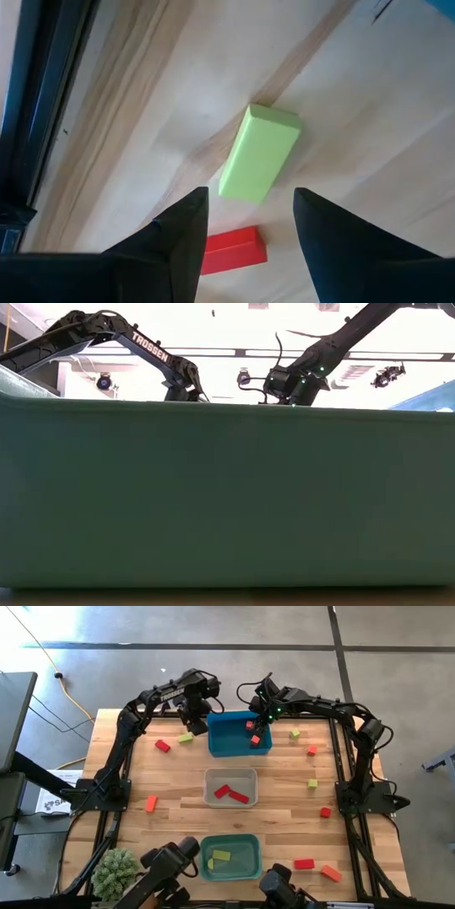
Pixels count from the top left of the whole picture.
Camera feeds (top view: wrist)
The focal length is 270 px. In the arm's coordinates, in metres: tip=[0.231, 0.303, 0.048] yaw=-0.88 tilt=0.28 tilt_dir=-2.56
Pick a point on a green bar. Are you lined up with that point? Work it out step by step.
Green bar: pixel (258, 154)
Going straight down, the gripper lands at: (253, 139)
Gap right in the picture ≈ 0.004 m
Gap up in the picture ≈ -0.010 m
Picture right, in the arm's axes = (cos(yaw), sin(yaw)) = (cos(-0.88), sin(-0.88)) = (0.637, -0.771)
Picture up, in the arm's axes = (-sin(yaw), cos(yaw)) = (0.771, 0.637)
Move = gap right × picture right + gap up × picture up = 0.004 × (0.637, -0.771) + (-0.010) × (0.771, 0.637) = (-0.005, -0.009) m
New position = tip + move = (0.231, 0.303) + (-0.005, -0.009) = (0.226, 0.294) m
Distance to move = √((-0.005)² + (-0.009)²) = 0.010 m
Lined up (within 0.02 m)? 0.010 < 0.02, so yes
